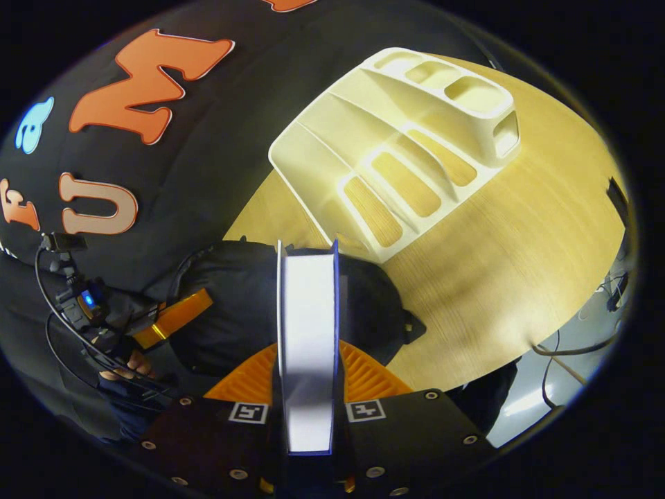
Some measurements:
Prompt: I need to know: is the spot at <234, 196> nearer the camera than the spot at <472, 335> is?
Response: no

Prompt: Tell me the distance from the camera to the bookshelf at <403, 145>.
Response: approx. 15 inches

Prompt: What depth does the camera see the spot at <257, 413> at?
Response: approx. 2 inches

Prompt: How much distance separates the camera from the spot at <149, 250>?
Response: approx. 26 inches

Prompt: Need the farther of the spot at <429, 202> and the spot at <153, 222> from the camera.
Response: the spot at <153, 222>

